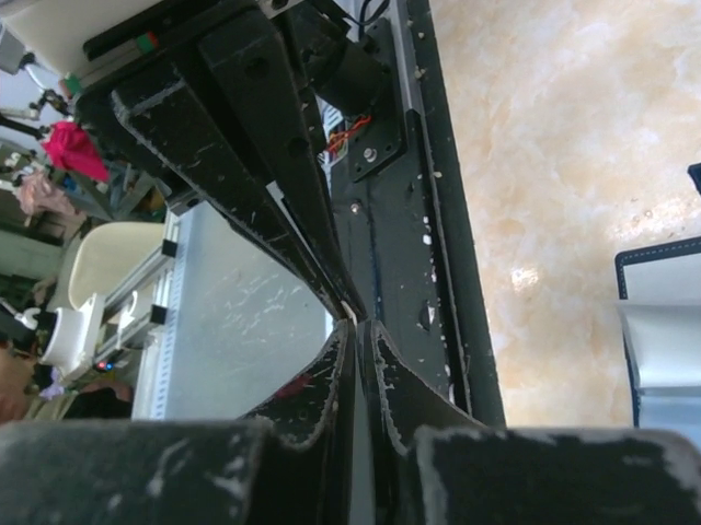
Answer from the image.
Is point column 498, row 247 in excess of 13 cm from the lens? Answer in JSON.
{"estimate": true}
Which sits in front relative to the camera, point column 11, row 168 or point column 593, row 354? Answer in JSON.
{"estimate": "point column 593, row 354"}
Please compare point column 681, row 118 and point column 9, row 219 and say which is nearer to the camera. Answer in JSON.
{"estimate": "point column 681, row 118"}
